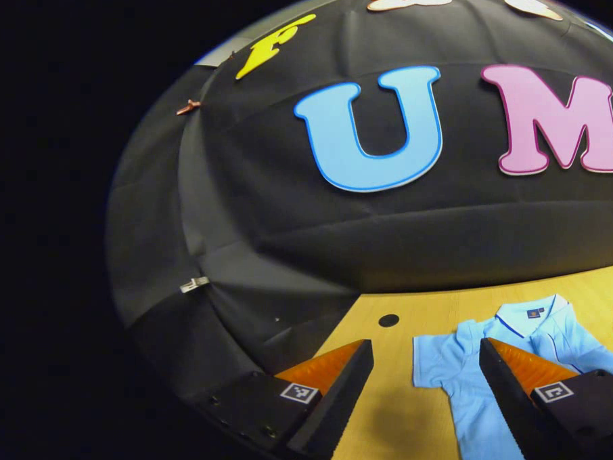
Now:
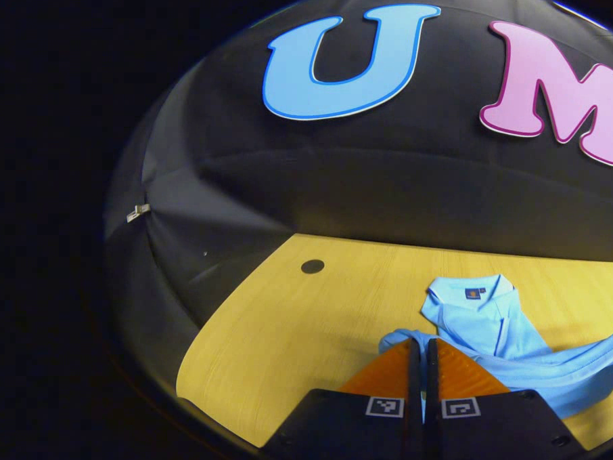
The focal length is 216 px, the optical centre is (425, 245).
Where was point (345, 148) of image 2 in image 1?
[396, 216]
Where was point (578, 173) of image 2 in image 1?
[589, 188]
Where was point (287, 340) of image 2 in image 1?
[383, 384]
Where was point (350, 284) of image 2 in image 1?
[428, 329]
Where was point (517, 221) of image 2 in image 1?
[555, 245]
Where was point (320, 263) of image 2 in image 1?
[395, 317]
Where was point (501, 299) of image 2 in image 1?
[558, 314]
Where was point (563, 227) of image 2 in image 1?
[595, 238]
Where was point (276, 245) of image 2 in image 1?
[346, 306]
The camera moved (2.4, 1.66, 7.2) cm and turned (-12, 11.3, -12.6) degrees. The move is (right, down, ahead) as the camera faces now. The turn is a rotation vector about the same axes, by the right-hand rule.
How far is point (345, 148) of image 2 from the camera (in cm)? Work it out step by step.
Same point in image 1: (396, 216)
Lens distortion: too large to triangulate
Depth: about 32.1 cm
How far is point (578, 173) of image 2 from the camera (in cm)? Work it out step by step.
Same point in image 1: (589, 188)
Lens distortion: too large to triangulate
Depth: about 33.3 cm
